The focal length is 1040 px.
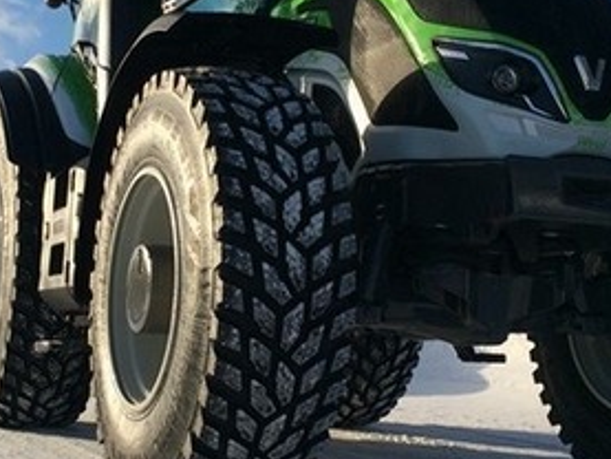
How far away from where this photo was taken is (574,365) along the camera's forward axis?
171 inches

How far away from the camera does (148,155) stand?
3.37 m

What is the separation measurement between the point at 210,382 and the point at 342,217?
0.57 meters

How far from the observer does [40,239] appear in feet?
17.0

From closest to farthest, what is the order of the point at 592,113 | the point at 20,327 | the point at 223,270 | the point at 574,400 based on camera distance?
the point at 223,270 → the point at 592,113 → the point at 574,400 → the point at 20,327

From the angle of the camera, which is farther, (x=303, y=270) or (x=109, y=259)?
(x=109, y=259)

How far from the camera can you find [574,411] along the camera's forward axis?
4289 mm

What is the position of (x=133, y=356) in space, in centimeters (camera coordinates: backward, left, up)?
(-358, 59, -44)

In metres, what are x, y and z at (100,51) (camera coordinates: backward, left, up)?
(-4.56, 0.91, 0.78)

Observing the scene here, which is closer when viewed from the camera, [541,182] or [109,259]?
[541,182]

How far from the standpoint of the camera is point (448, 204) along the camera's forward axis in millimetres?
3157

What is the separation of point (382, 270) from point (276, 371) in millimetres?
696

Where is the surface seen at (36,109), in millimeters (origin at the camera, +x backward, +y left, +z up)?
(-5087, 1328, 593)

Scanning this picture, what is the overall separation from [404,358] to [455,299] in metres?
2.60

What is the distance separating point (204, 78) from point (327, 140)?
0.47 m

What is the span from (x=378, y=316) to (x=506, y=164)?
648 mm

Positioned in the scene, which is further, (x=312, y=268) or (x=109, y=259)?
(x=109, y=259)

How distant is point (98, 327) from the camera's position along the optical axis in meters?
3.61

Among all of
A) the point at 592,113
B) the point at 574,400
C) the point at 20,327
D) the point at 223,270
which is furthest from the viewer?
the point at 20,327

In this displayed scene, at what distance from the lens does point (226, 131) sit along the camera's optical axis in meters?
2.92

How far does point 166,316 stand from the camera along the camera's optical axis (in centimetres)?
324

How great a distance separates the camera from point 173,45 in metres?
3.57

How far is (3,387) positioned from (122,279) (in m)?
1.92
